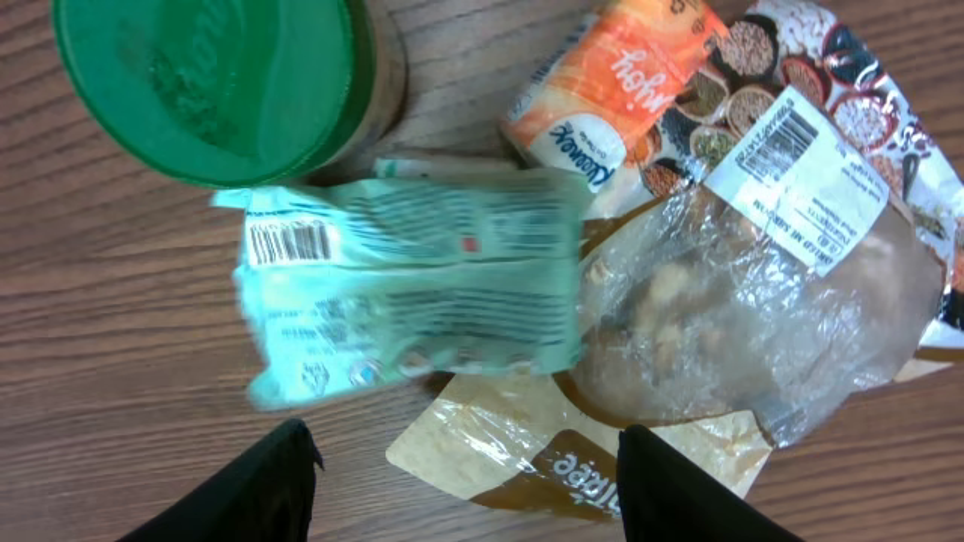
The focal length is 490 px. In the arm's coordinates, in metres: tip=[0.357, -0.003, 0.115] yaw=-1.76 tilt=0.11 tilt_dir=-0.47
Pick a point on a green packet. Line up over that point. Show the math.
Green packet: pixel (407, 276)
Where the gripper would land: (472, 321)
Gap right in the picture ≈ -0.019 m
Gap up in the picture ≈ 0.015 m
Picture right, in the arm's axes = (cos(yaw), sin(yaw)) = (cos(-1.76), sin(-1.76)) = (-0.188, -0.982)
Picture up, in the arm's axes = (-sin(yaw), cos(yaw)) = (0.982, -0.188)
Move = gap right × picture right + gap up × picture up = -0.019 × (-0.188, -0.982) + 0.015 × (0.982, -0.188) = (0.018, 0.016) m
Goal = tip + move = (0.357, -0.003) + (0.018, 0.016) = (0.375, 0.013) m
Distance to move = √(0.018² + 0.016²) = 0.024 m
Lined up before moving (within 0.02 m)? 0.024 ≥ 0.02, so no
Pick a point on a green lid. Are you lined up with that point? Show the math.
Green lid: pixel (222, 83)
Where the gripper would land: (472, 321)
Gap right in the picture ≈ -0.056 m
Gap up in the picture ≈ 0.069 m
Picture right, in the arm's axes = (cos(yaw), sin(yaw)) = (cos(-1.76), sin(-1.76)) = (-0.188, -0.982)
Picture up, in the arm's axes = (-sin(yaw), cos(yaw)) = (0.982, -0.188)
Move = gap right × picture right + gap up × picture up = -0.056 × (-0.188, -0.982) + 0.069 × (0.982, -0.188) = (0.078, 0.042) m
Goal = tip + move = (0.357, -0.003) + (0.078, 0.042) = (0.435, 0.039) m
Distance to move = √(0.078² + 0.042²) = 0.089 m
Lined up (within 0.02 m)? 0.089 ≥ 0.02, so no
